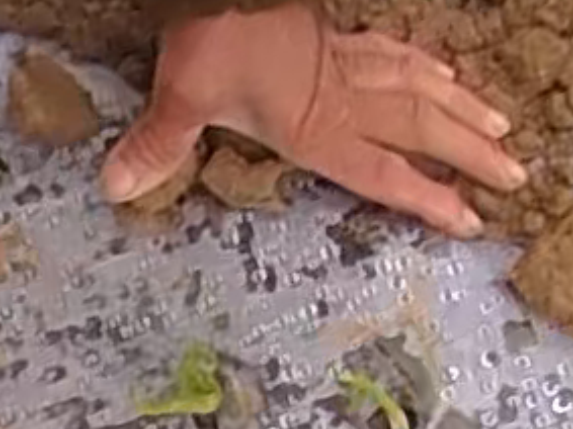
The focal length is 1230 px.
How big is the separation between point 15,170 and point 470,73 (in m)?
0.193

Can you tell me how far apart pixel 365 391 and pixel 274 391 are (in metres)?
0.034

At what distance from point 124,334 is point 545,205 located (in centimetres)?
17.1

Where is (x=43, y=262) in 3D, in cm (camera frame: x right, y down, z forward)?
(-9.4, 1.8, 47.7)

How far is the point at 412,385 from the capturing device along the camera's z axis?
0.431 m

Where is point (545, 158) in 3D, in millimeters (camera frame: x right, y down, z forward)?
(105, -23, 496)

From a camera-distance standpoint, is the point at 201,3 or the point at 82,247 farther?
the point at 82,247

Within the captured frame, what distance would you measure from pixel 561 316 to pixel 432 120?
91 millimetres

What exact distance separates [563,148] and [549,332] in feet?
0.297

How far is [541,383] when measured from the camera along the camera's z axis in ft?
1.410

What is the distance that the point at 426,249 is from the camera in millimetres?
460

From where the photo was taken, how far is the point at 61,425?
439mm

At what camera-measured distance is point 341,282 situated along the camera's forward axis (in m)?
0.459

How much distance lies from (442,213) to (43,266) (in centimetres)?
15.5

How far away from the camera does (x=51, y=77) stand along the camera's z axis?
0.495 metres

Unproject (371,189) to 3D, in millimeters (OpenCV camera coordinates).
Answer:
(32, -10, 463)

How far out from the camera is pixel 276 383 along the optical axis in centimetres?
44.1

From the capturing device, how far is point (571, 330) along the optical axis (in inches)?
17.38

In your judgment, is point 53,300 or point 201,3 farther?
point 53,300

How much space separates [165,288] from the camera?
1.526 ft
